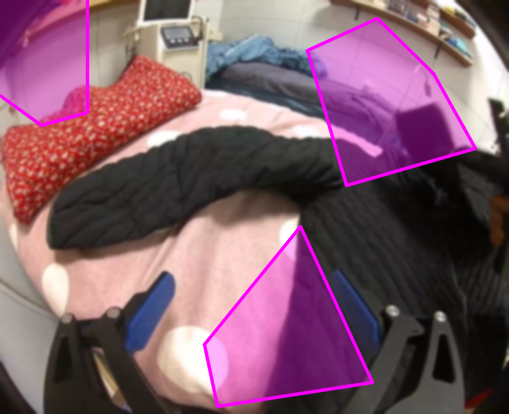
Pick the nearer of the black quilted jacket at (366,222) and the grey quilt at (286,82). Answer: The black quilted jacket
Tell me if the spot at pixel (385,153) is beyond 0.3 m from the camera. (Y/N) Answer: Y
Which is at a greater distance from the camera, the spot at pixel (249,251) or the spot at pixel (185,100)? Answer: The spot at pixel (185,100)
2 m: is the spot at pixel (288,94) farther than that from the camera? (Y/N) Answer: N
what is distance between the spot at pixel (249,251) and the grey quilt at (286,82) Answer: Roughly 1.090 m
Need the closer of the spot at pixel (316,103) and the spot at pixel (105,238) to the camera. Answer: The spot at pixel (105,238)
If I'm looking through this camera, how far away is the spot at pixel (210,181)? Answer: Roughly 0.198 m
